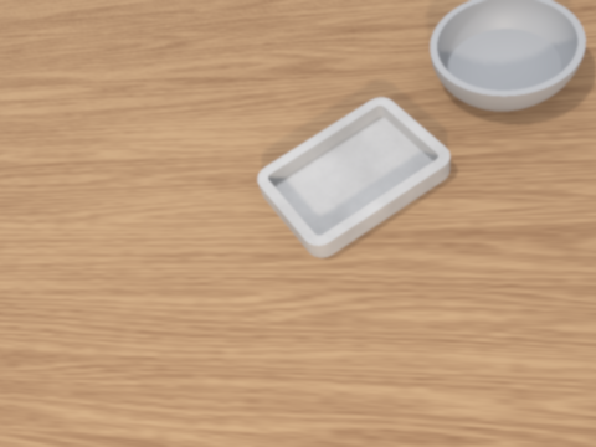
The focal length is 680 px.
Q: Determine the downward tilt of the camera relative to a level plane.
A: Roughly 55 degrees
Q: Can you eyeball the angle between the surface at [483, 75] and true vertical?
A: Roughly 90 degrees
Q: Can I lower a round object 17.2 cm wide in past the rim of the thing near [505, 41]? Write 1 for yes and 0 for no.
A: 0
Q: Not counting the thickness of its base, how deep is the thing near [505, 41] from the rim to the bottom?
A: Roughly 2.2 cm
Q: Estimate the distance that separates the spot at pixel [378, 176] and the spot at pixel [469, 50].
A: Roughly 12.7 cm
